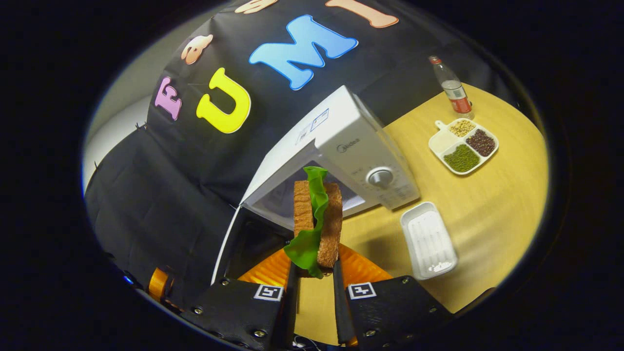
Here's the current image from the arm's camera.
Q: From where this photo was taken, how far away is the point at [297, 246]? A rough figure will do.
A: approximately 4 inches
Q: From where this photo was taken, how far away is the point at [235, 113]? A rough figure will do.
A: approximately 22 inches
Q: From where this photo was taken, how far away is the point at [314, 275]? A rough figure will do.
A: approximately 4 inches
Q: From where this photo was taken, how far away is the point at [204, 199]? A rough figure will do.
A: approximately 29 inches
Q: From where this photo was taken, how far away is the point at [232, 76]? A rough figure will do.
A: approximately 17 inches
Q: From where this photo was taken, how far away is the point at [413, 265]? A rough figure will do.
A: approximately 8 inches
